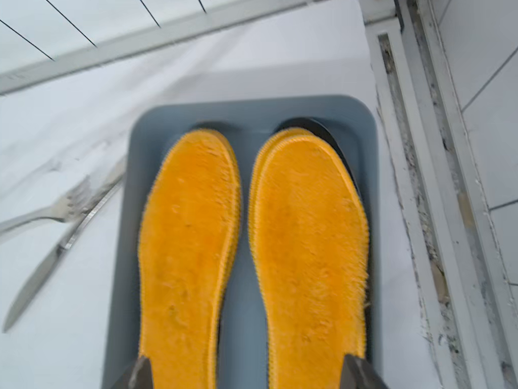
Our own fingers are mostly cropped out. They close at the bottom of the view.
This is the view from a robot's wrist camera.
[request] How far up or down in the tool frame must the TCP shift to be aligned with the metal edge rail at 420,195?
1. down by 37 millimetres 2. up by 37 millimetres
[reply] 1
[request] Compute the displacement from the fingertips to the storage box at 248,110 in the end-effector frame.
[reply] Left by 2 millimetres; up by 17 millimetres; forward by 199 millimetres.
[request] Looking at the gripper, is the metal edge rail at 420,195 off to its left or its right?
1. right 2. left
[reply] 1
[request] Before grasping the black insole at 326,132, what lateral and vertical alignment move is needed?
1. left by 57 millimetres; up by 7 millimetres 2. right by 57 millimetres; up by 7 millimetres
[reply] 2
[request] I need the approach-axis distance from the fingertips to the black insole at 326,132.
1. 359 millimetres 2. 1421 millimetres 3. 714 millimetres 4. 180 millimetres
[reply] 4
